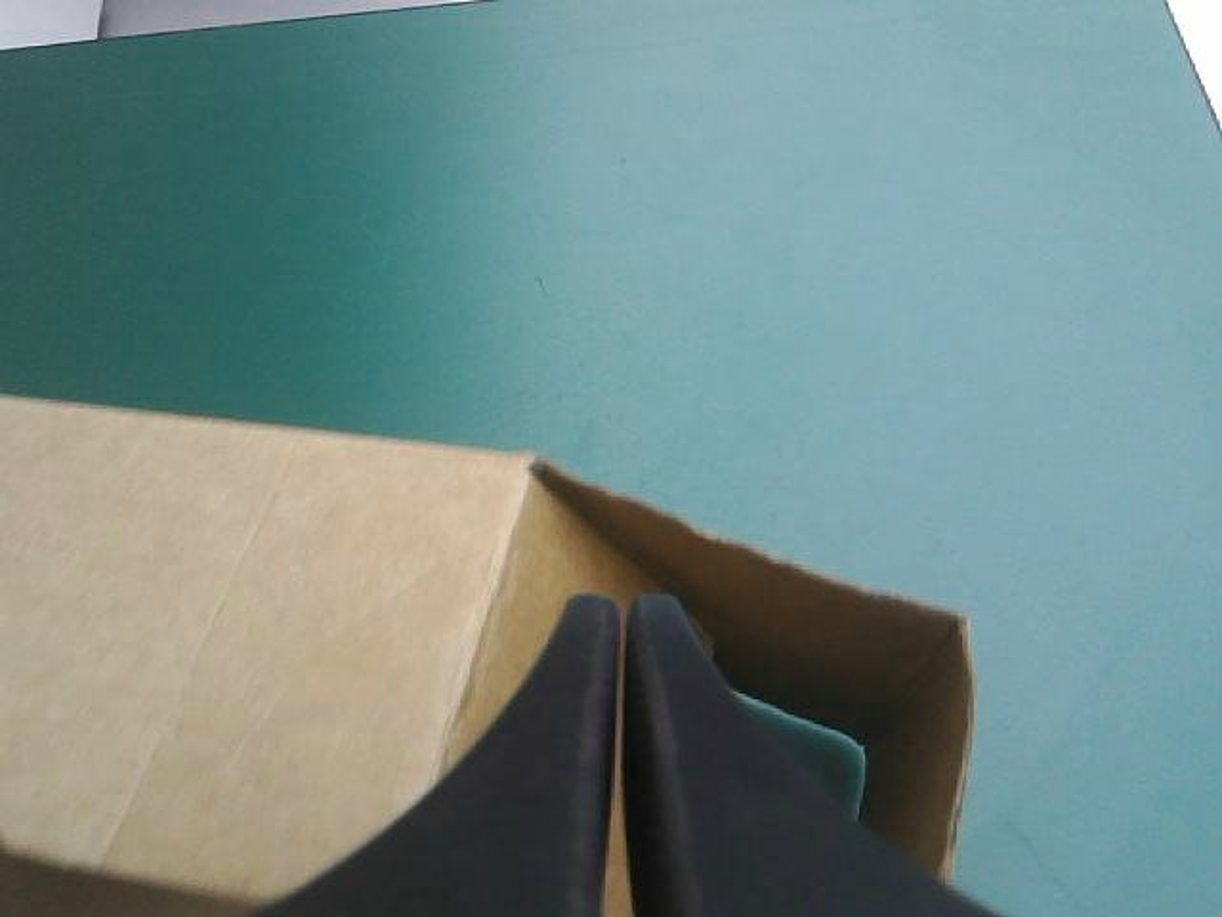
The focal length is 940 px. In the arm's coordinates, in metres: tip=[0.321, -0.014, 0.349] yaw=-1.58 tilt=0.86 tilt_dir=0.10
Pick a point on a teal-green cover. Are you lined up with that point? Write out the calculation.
Teal-green cover: at (850, 281)
Going straight down, the gripper lands at: (685, 836)
Offset right in the image: about 0.086 m
Offset up in the image: about 0.251 m
Image right, in the arm's axes = (cos(yaw), sin(yaw)) = (cos(-1.58), sin(-1.58)) = (-0.009, -1.000)
Image up, in the arm's axes = (-sin(yaw), cos(yaw)) = (1.000, -0.009)
Move = offset right * image right + offset up * image up = 0.086 * (-0.009, -1.000) + 0.251 * (1.000, -0.009) = (0.250, -0.088) m
Goal = tip + move = (0.321, -0.014) + (0.250, -0.088) = (0.571, -0.102) m
Length of the move = sqrt(0.250^2 + (-0.088)^2) = 0.265 m
Lined up (within 0.02 m)? 0.265 >= 0.02, so no
